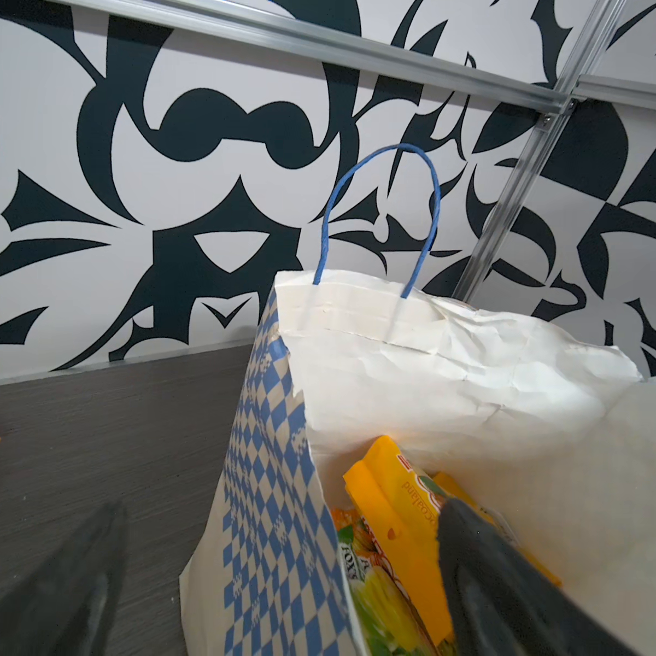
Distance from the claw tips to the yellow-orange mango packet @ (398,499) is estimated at 25 cm.
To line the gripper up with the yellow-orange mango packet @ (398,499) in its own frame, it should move 10 cm to the right and 17 cm down.
